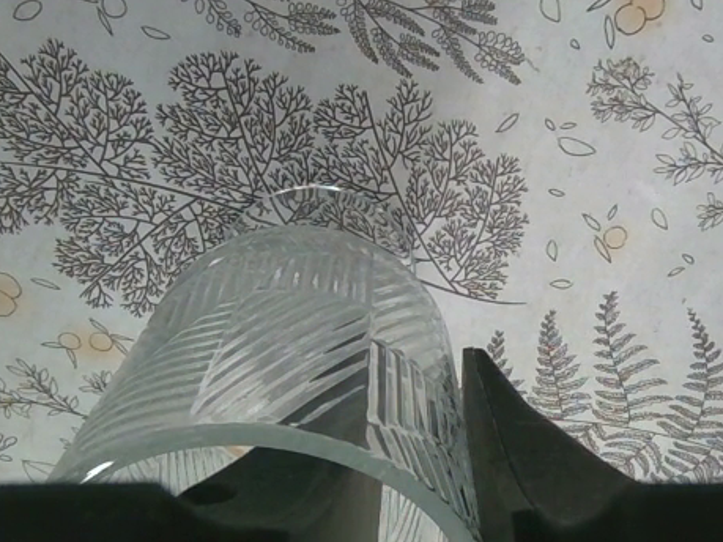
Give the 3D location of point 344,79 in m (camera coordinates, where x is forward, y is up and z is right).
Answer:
(0.177, 0.050, -0.004)

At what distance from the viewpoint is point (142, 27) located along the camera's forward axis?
0.564 ft

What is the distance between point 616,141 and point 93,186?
144 mm

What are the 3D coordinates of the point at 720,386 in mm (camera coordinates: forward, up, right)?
(223, -40, 125)

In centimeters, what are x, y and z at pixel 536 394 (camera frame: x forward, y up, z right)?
(22.4, -4.2, 5.9)

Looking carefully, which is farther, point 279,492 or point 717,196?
point 717,196

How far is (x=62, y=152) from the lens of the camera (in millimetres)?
186

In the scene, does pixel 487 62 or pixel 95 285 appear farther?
pixel 95 285

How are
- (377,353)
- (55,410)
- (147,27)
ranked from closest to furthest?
(377,353), (147,27), (55,410)

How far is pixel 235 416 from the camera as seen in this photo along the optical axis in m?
0.088

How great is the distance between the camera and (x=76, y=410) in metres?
0.224

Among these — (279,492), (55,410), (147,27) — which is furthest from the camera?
(55,410)

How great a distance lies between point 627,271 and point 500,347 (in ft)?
0.153

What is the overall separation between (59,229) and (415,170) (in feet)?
0.327

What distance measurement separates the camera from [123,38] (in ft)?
0.568

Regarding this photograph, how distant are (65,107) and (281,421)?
0.129 meters

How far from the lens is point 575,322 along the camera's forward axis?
21.1 cm

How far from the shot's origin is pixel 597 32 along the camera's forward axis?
0.560 ft

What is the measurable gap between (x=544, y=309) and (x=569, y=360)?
22mm

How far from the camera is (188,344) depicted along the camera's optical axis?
0.107 metres

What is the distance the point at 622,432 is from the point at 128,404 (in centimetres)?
18.8

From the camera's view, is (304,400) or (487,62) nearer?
(304,400)

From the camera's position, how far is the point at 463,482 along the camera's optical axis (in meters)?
0.100
